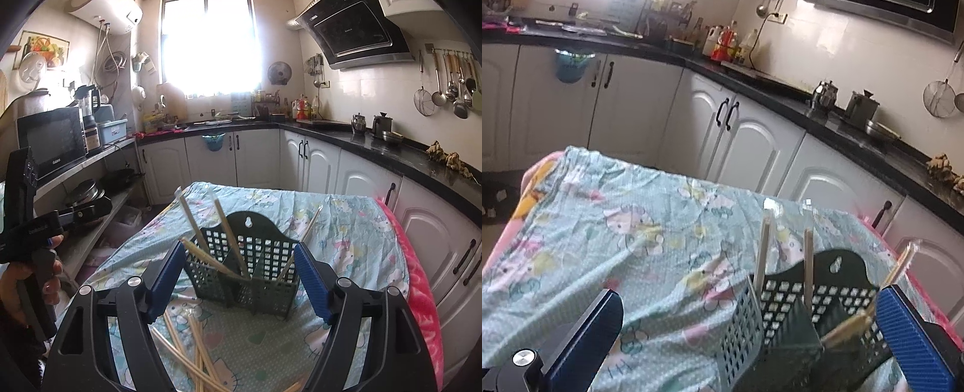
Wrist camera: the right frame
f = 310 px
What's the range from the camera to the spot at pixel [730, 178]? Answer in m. 1.290 m.
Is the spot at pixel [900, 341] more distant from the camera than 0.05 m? Yes.
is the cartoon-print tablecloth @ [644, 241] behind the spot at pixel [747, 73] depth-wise No.
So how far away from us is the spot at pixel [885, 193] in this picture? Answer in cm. 78.1 cm.
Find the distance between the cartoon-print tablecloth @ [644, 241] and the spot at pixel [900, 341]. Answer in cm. 39.8 cm.
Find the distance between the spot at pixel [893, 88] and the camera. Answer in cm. 122.1 cm.
